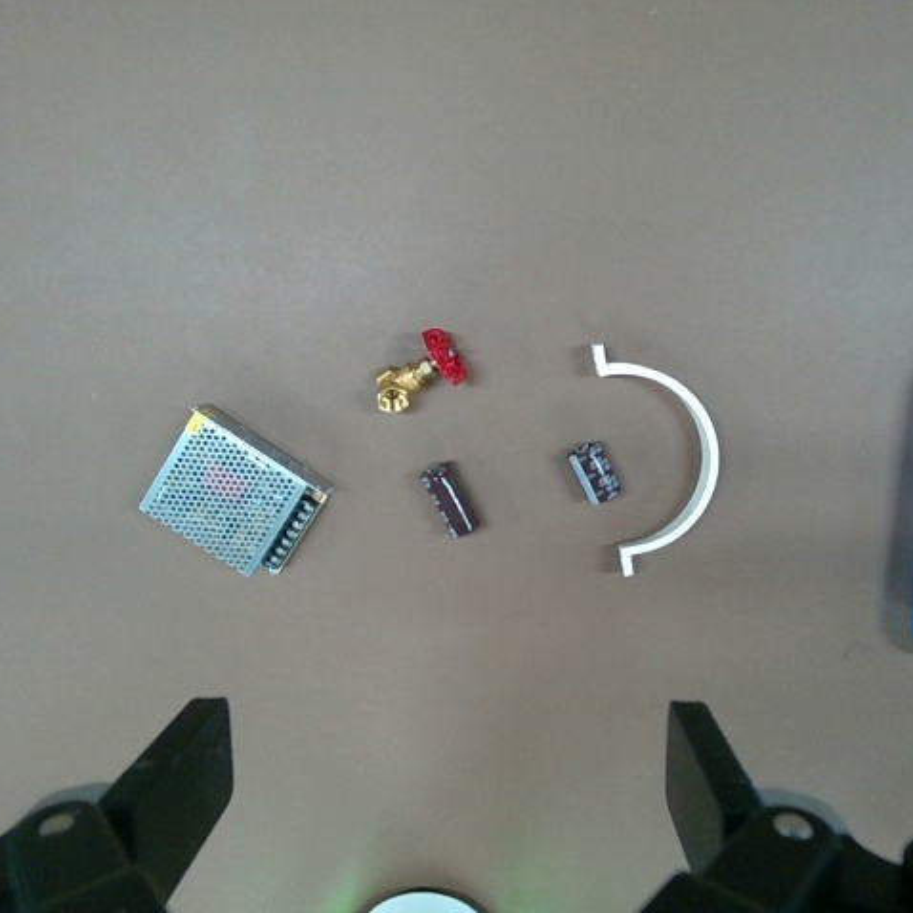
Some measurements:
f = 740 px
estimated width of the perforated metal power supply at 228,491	12.5 centimeters.
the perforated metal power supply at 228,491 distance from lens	61.7 centimeters.
